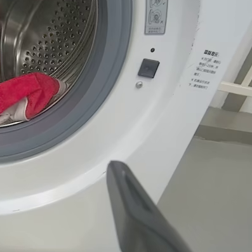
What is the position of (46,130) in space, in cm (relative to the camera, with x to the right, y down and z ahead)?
(-10.1, 0.7, 39.2)

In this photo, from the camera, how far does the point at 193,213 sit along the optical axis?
950 mm

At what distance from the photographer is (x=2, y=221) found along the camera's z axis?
42.4 centimetres

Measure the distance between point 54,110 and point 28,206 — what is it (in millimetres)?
143

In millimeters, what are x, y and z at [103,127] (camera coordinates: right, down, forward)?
(-31, 3, 417)

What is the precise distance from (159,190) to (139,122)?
0.395ft

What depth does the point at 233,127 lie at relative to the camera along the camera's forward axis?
4.593ft

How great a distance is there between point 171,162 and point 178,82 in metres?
0.122

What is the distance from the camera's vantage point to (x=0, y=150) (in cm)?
38.3

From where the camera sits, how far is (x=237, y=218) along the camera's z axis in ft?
3.260

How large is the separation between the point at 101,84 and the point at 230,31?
0.502 feet

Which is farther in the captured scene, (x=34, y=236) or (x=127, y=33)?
(x=34, y=236)

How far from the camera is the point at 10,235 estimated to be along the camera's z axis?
44.4 cm

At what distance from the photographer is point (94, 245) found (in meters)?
0.520

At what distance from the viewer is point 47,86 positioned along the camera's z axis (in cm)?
43.4

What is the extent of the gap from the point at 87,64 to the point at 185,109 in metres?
0.134

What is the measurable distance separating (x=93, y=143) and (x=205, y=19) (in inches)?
7.80

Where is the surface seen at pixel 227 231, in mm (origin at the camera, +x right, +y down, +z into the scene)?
(262, 285, 929)

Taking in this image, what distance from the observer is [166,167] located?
1.539 feet
